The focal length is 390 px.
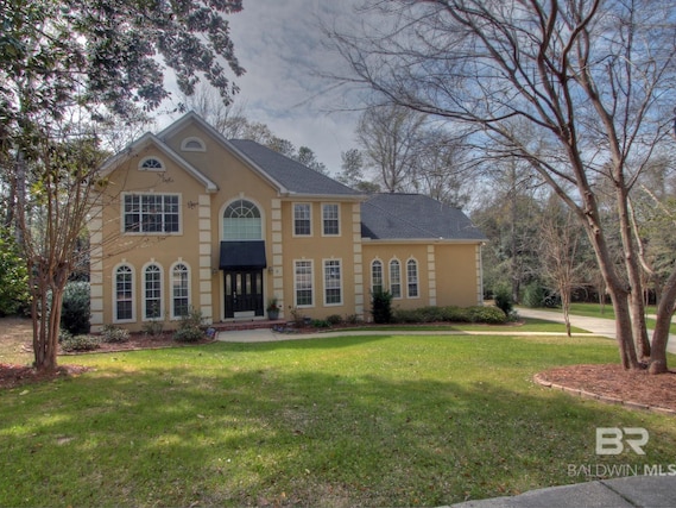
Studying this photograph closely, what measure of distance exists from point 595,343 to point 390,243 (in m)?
9.65

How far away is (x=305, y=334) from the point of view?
14670mm

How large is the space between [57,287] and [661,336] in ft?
39.4

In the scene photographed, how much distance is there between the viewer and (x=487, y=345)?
1211 centimetres

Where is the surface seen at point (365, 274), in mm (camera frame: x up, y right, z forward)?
(-1001, 1357, 19392)

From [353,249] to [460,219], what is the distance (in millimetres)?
8364

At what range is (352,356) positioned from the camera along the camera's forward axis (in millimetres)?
10032

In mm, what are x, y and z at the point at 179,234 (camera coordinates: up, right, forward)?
(751, -6241, 15460)

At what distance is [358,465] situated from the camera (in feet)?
13.0

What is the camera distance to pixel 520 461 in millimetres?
4116

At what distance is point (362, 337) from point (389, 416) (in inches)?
335

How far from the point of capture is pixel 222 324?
1570 cm

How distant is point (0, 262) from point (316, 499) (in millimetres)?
9002

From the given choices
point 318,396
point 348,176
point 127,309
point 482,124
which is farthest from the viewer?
point 348,176

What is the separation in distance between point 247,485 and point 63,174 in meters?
8.02

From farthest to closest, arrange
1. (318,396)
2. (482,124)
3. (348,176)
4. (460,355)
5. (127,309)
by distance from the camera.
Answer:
(348,176), (127,309), (460,355), (482,124), (318,396)

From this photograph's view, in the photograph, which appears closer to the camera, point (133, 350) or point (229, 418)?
point (229, 418)

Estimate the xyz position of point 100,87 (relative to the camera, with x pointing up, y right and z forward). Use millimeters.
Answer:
(3406, -4864, 8009)

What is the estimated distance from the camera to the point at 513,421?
17.1 feet

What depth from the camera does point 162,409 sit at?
5.67 metres

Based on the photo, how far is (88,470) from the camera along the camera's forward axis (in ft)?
12.7

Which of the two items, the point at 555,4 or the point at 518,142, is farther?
the point at 518,142

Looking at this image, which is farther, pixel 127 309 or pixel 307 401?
pixel 127 309
